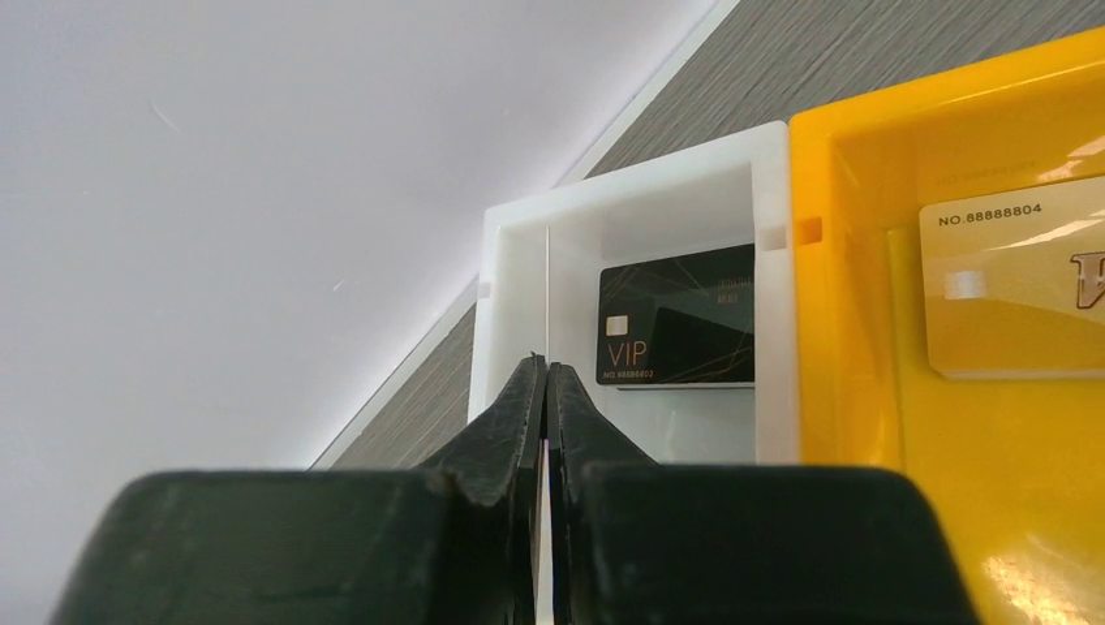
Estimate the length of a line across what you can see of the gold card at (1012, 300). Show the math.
True size ~ 5.4 cm
Endpoints: (1011, 191), (1013, 380)
Size in pixels = sqrt((1013 - 1011)**2 + (380 - 191)**2) = 189 px
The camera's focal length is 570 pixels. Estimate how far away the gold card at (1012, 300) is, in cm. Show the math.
Distance from the camera = focal length * true size / size in pixels = 570 * 5.4 / 189 = 16.3 cm
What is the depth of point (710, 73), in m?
0.27
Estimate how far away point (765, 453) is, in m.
0.14
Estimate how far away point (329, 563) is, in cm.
3.1
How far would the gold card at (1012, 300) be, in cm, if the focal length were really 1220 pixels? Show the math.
Distance from the camera = focal length * true size / size in pixels = 1220 * 5.4 / 189 = 34.9 cm
